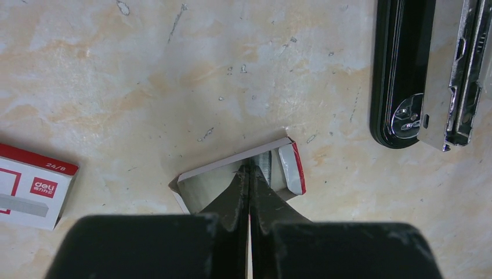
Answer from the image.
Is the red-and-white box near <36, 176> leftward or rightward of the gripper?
Left.
